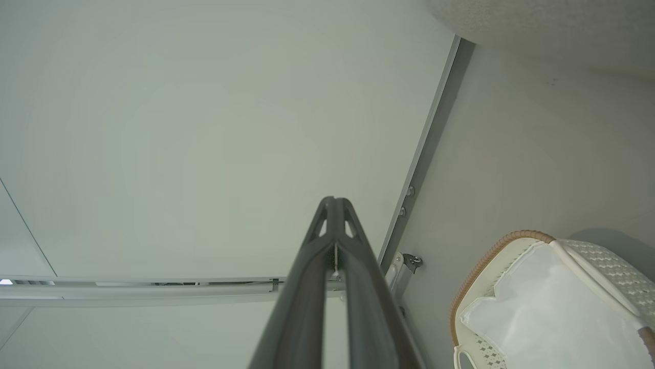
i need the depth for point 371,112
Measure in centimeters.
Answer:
about 68.9 centimeters
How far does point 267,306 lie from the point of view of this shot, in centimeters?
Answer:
about 84.5 centimeters
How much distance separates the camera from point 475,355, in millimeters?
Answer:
about 448 millimeters
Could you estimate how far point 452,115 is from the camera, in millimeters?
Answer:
about 735 millimeters
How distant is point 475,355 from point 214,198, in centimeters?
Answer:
about 73.2 centimeters
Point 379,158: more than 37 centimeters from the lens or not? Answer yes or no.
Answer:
yes
